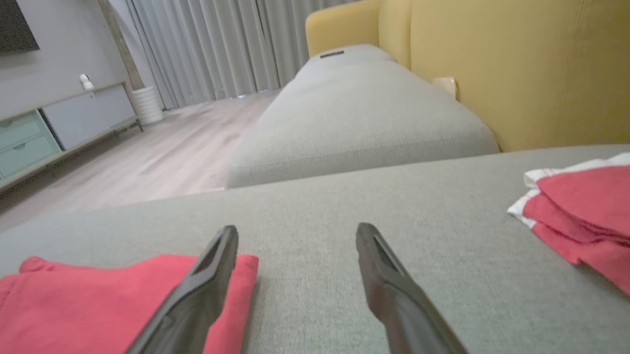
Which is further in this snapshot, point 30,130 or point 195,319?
point 30,130

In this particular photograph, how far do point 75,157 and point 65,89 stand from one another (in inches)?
23.01

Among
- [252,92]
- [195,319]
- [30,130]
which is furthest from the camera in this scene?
[252,92]

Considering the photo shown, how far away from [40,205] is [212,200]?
190.3 centimetres

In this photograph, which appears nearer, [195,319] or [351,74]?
[195,319]

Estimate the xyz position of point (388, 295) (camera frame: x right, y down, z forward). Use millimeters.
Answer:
(20, 32, 79)

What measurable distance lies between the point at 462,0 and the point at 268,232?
2.699ft

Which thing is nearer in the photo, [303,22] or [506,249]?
[506,249]

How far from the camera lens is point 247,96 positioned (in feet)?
12.16

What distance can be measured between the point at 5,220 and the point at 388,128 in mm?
2127

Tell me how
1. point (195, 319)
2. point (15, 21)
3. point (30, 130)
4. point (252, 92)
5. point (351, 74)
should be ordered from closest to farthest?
point (195, 319)
point (351, 74)
point (30, 130)
point (15, 21)
point (252, 92)

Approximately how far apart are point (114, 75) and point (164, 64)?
0.80m

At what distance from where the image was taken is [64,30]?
2511 millimetres

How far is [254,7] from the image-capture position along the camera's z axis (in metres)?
3.40

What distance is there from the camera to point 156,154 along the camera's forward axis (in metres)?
2.08

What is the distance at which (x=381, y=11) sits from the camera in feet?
7.80

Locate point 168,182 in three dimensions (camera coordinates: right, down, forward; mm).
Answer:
(-790, 25, 1541)

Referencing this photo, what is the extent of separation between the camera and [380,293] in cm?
8.1

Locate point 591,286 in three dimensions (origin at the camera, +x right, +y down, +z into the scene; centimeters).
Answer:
(17.3, 6.8, 18.3)

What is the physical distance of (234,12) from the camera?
342.2cm

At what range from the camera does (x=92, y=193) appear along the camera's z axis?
5.260ft

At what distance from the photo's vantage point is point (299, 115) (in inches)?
30.04

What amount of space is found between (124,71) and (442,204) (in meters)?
3.77
